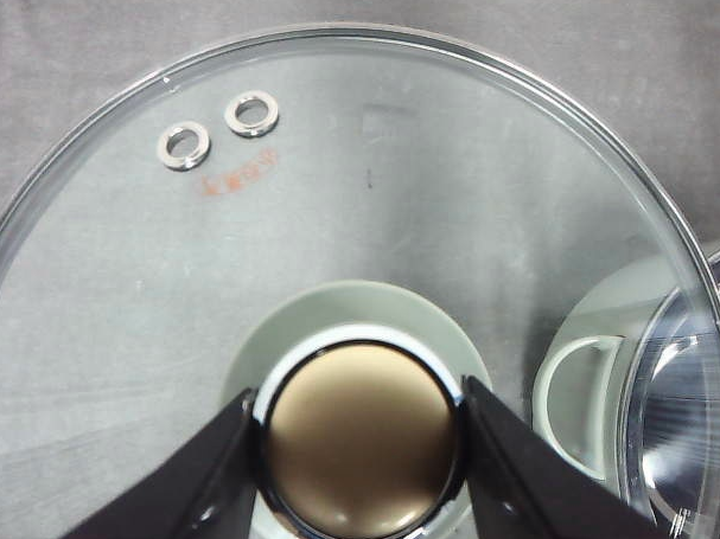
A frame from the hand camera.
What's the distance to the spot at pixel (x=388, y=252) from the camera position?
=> 43.0 cm
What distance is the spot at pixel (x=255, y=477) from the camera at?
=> 11.1 cm
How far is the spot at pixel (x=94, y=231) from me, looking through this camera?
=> 41.9 cm
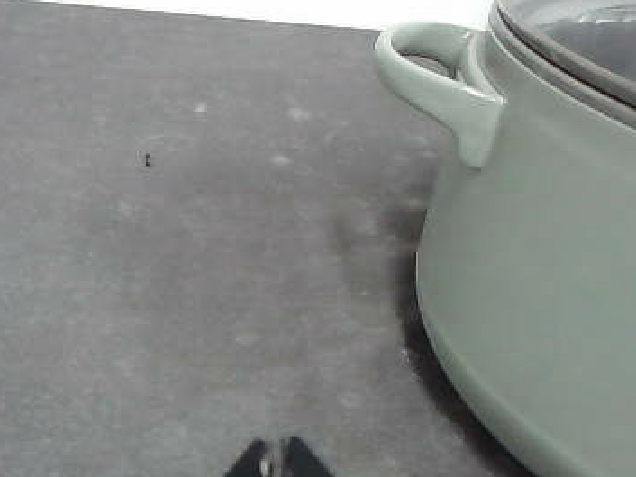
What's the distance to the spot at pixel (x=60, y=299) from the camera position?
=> 34.4 cm
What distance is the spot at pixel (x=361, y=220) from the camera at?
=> 43.7 cm
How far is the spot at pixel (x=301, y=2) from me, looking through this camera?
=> 72.6 cm
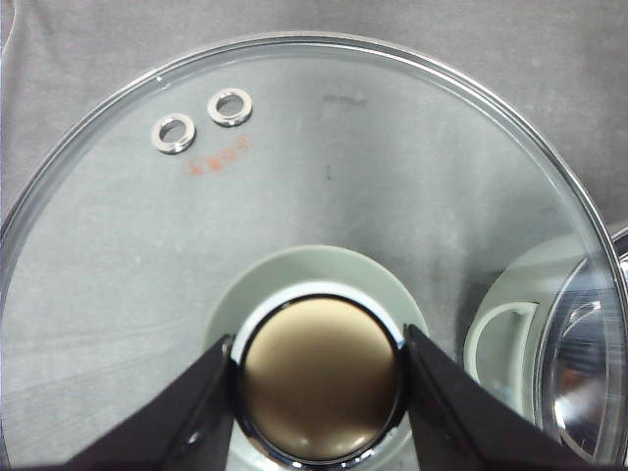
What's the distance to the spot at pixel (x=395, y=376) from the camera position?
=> 10.5 cm
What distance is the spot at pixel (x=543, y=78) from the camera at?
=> 44.8 cm
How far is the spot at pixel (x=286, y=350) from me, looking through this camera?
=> 10.5 cm
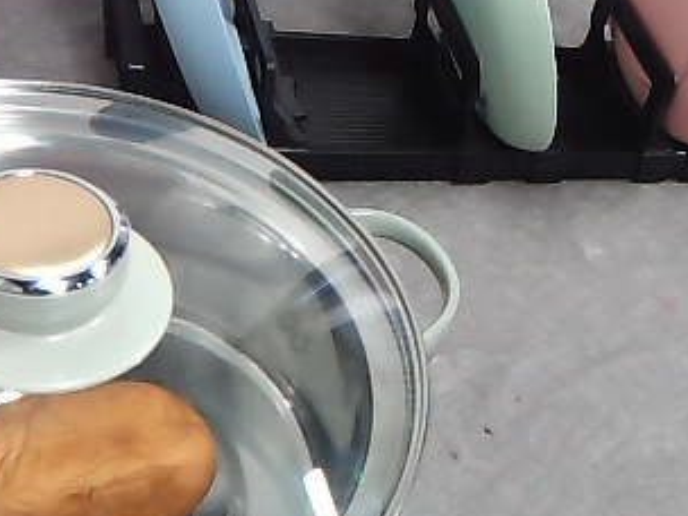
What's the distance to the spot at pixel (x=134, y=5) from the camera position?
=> 58.8 cm
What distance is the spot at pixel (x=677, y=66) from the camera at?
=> 60.7 cm
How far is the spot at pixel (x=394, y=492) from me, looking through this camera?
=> 31.9 cm
